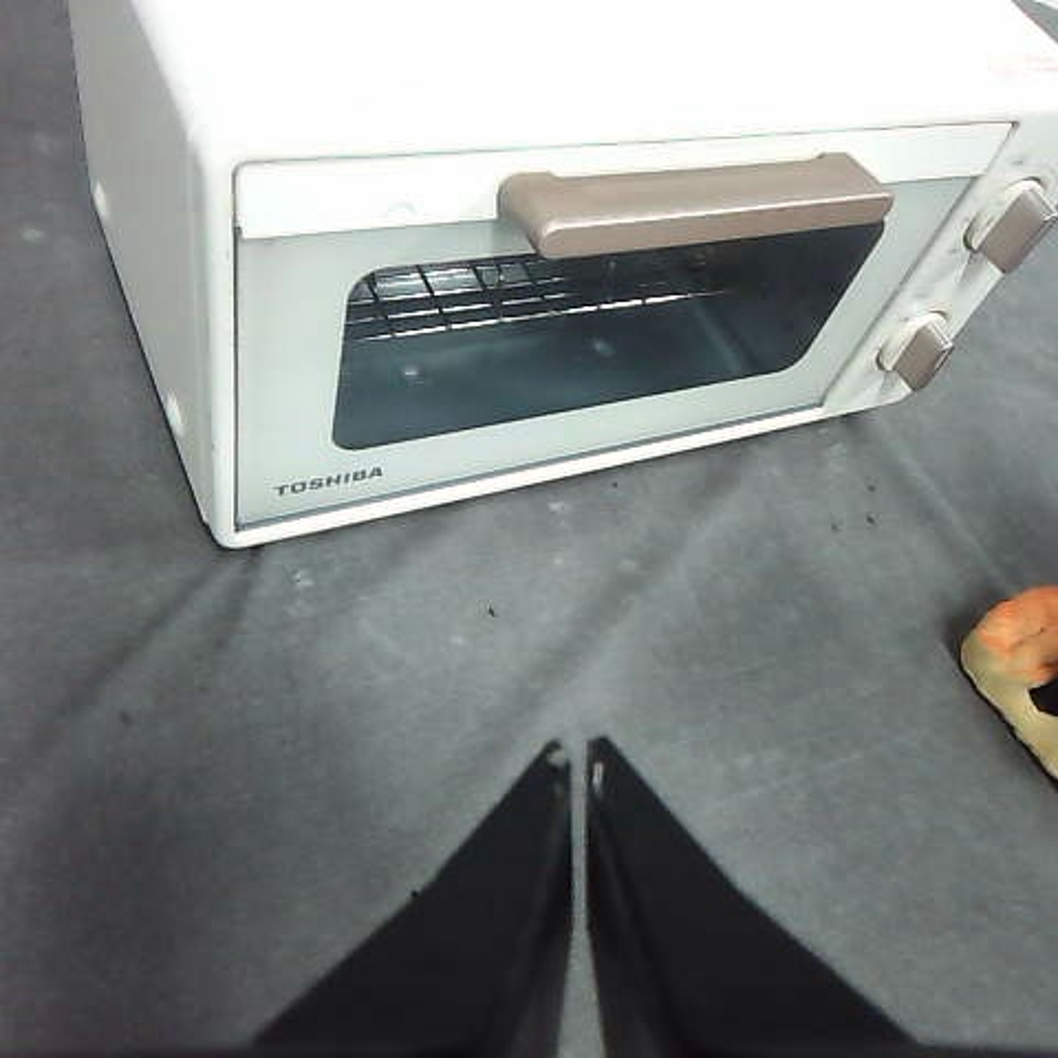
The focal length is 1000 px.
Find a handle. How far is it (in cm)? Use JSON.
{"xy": [684, 208], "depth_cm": 29.8}
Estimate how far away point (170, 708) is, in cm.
36.6
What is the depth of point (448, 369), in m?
0.432
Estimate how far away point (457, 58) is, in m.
0.287
